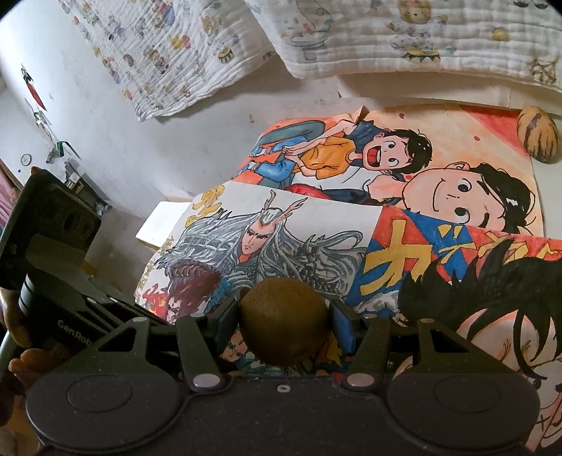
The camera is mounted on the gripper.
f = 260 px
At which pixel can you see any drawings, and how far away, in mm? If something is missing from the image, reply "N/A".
(422, 246), 176 millimeters

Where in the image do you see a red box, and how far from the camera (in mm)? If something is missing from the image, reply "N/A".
N/A

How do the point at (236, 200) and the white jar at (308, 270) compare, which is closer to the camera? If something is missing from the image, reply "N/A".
N/A

